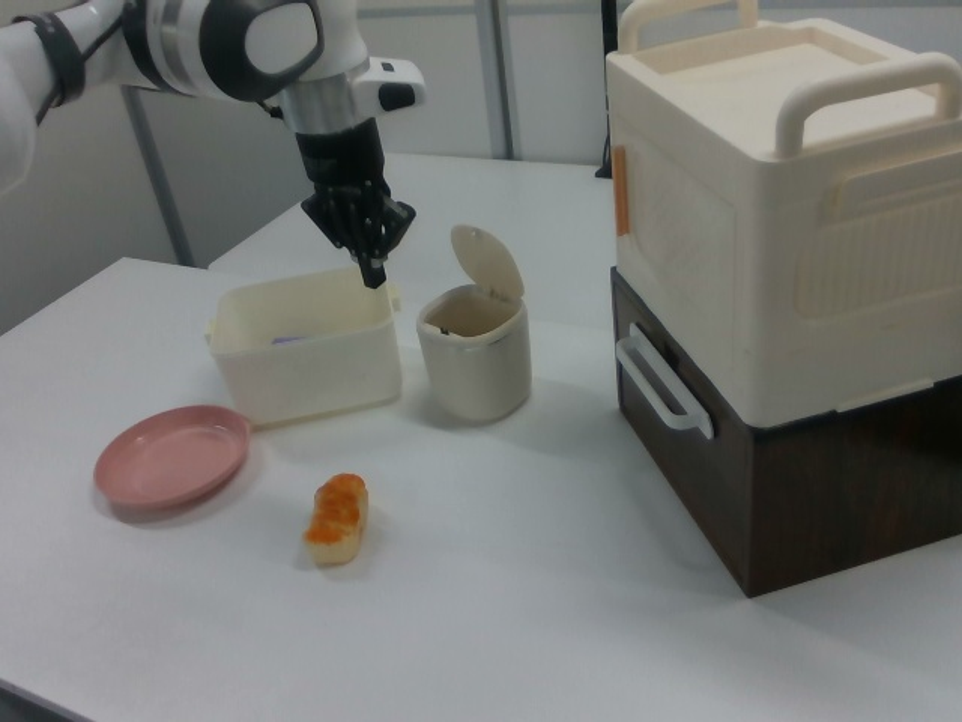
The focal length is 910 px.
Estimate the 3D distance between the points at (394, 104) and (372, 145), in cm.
4.5
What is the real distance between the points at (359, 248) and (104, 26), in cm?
30.2
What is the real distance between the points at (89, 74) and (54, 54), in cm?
3.4
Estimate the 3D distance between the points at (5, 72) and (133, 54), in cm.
18.5
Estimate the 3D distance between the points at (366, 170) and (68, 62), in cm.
25.7
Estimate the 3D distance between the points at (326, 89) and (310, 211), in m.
0.162
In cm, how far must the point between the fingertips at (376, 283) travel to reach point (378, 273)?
2.4
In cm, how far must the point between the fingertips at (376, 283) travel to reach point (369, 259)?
3.7
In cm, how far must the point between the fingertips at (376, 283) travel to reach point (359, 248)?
4.5
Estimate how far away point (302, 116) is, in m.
0.791
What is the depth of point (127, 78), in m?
0.742
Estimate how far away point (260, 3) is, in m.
0.676
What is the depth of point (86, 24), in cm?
70.1
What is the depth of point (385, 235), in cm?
87.1
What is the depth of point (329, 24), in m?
0.748
